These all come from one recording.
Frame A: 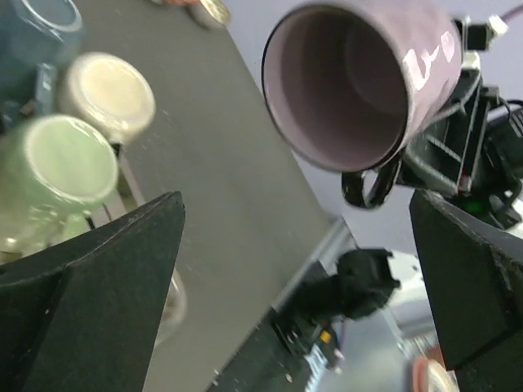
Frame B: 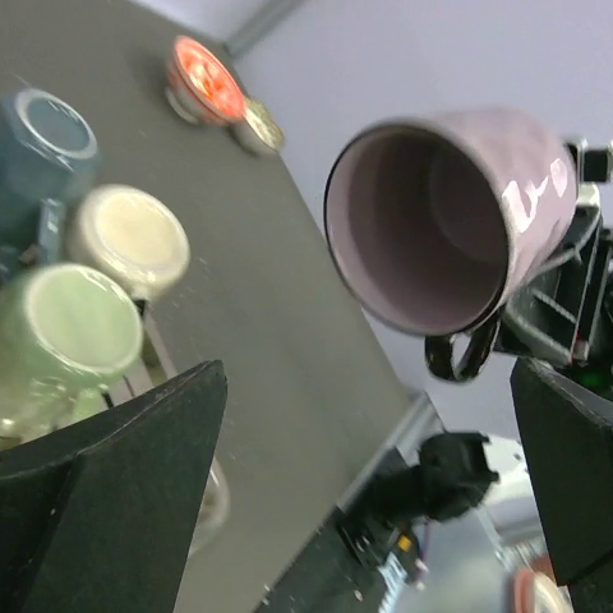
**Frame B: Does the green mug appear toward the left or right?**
left

